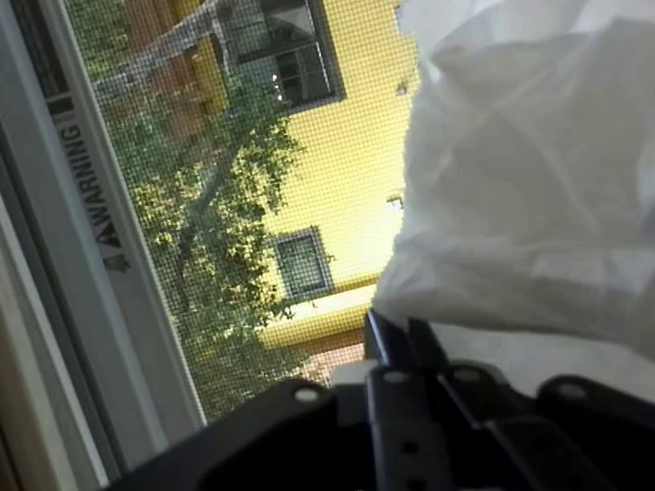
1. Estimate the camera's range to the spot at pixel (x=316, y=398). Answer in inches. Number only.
4.5
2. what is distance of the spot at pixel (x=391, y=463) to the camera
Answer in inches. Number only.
3.6
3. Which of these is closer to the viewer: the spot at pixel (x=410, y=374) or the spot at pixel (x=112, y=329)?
spot at pixel (x=410, y=374)
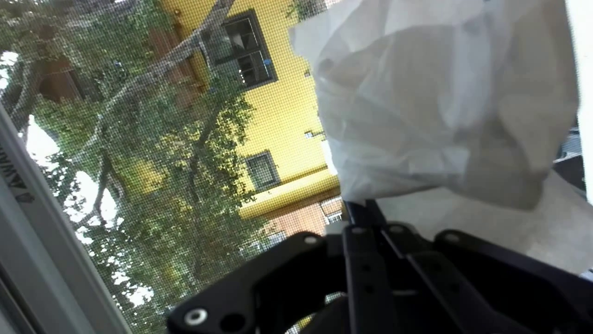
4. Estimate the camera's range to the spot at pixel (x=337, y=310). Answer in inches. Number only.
3.4
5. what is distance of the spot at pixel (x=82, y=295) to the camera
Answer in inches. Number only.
8.4
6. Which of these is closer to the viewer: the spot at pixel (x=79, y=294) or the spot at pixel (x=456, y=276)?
spot at pixel (x=456, y=276)
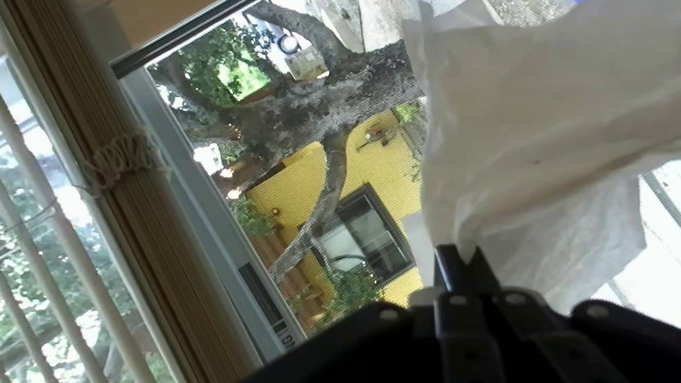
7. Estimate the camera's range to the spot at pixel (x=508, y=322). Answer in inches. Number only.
4.4
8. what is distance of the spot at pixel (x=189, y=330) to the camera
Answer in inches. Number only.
9.5
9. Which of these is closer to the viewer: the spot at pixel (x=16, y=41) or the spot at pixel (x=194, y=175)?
spot at pixel (x=16, y=41)
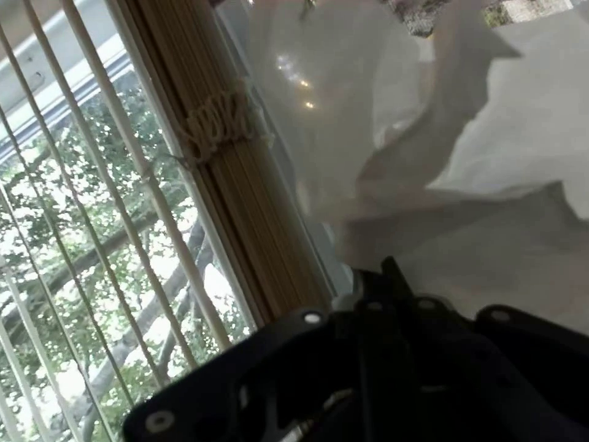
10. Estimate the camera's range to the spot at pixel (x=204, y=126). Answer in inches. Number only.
6.9
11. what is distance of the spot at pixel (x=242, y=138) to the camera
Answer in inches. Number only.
6.9
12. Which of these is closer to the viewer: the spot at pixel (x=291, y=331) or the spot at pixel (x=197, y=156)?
spot at pixel (x=291, y=331)
